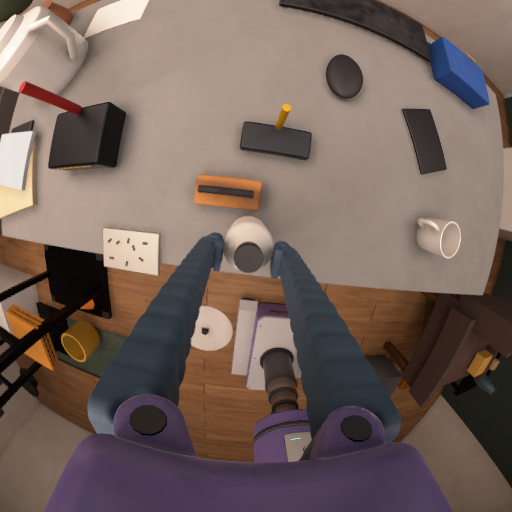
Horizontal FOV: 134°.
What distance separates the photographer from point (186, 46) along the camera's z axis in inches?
13.17

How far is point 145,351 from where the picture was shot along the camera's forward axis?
66mm

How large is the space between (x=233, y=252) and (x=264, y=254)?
0.039 m

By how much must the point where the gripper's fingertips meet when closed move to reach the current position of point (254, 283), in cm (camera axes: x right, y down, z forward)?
(0.3, 16.5, 98.8)

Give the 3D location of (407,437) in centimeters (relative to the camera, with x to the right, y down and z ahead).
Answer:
(240.5, 288.1, 200.8)

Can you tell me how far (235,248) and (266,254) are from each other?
0.041m

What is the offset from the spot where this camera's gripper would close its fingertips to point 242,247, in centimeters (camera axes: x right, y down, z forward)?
(-0.2, -0.7, -7.2)

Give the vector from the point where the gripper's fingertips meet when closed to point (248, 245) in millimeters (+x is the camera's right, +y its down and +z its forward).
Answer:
(4, -9, -72)

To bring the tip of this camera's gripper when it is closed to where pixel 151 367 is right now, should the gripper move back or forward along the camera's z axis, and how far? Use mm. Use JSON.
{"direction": "back", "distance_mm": 243}

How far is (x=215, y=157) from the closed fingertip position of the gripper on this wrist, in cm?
23.9

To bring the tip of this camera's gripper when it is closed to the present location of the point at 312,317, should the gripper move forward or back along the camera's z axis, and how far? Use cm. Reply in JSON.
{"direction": "back", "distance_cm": 18.9}

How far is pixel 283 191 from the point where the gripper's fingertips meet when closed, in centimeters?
19.8

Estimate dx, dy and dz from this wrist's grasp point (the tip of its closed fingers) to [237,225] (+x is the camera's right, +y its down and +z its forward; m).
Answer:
(-0.012, -0.038, -0.019)

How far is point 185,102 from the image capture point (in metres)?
0.377

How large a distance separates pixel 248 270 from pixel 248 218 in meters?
0.126

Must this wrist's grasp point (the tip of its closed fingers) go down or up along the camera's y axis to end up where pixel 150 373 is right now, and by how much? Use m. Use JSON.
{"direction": "down", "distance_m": 0.039}

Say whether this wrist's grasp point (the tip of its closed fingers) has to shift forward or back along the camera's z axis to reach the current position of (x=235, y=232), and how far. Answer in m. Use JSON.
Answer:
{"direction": "back", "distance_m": 0.026}

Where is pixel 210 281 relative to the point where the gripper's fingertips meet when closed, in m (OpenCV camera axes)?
(-0.259, 0.154, 0.977)

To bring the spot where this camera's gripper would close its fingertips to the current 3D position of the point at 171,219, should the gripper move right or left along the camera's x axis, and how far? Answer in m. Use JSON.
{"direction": "left", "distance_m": 0.169}

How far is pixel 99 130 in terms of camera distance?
0.310 meters
